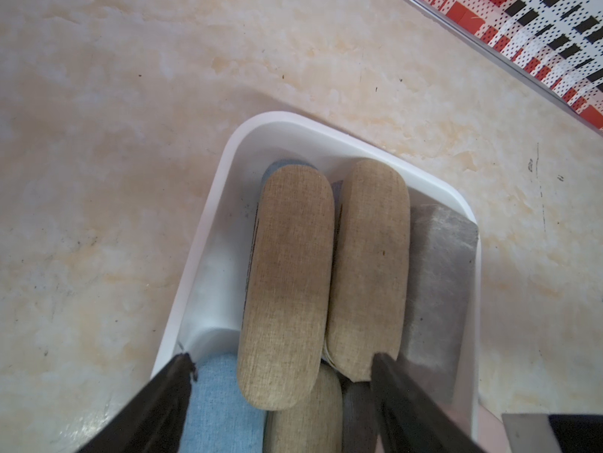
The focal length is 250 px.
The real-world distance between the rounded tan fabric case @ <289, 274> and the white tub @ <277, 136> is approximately 0.106 m.
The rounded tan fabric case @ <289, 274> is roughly 0.058 m across.
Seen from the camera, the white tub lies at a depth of 0.209 m.
